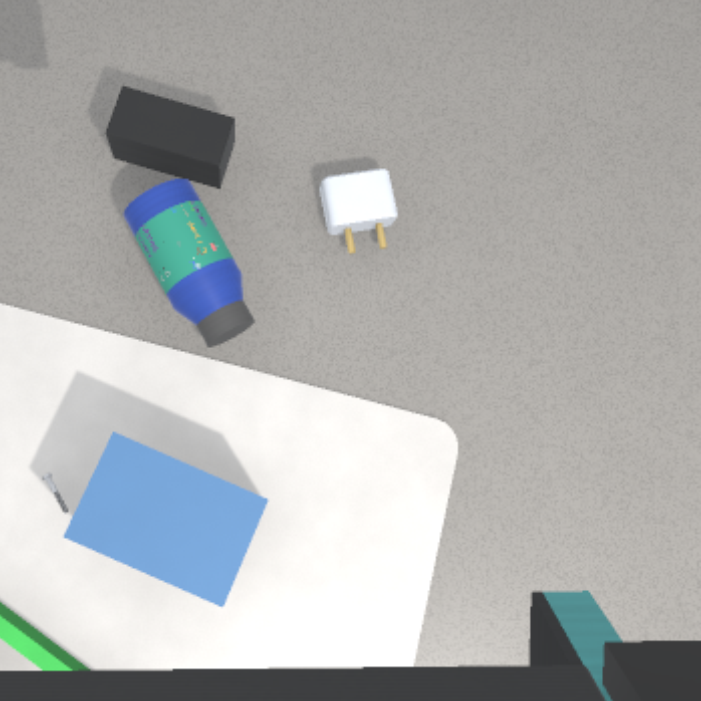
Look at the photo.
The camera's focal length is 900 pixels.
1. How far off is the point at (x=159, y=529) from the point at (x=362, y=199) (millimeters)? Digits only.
219
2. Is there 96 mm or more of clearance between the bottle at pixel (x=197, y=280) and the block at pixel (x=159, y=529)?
no
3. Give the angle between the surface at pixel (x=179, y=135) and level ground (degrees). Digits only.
0
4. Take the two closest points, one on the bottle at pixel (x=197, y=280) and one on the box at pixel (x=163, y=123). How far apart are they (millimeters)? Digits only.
8
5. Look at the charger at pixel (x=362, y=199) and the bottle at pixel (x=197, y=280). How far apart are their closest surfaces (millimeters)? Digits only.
60
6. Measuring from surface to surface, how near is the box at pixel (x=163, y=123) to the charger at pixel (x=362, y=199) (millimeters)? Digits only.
58
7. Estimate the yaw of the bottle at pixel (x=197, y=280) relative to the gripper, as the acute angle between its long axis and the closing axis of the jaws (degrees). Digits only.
61
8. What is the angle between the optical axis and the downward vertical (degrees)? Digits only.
12
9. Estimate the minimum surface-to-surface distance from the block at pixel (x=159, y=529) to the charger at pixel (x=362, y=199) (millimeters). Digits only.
149
